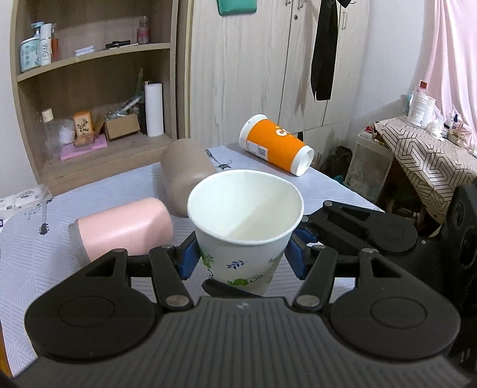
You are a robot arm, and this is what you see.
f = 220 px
Q1. If the white floral paper cup seen at [246, 214] and the paper roll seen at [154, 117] were packed into a tray keeping their left-to-right order from the photo, which end would the white floral paper cup seen at [246, 214] go in, left or right?
A1. right

Q2. Viewing this photo the right way up, on which side of the large orange cup seen at [262, 138] does the paper roll appear: right or left?
A2. left

Q3. Suppose a depth sensor's output is colored so far things are bright and near things are dark. Which of the large orange cup seen at [262, 138] or the paper roll shows up darker?
A3. the large orange cup

Q4. With scissors working up from the picture's bottom, which of the white floral paper cup seen at [246, 214] or the large orange cup seen at [262, 138] do they reach first?
A4. the white floral paper cup

Q5. Suppose the wrist-camera picture is spun 180 degrees. Of the paper roll or the white floral paper cup seen at [246, 214], which ends up closer to the image's top?
A5. the white floral paper cup

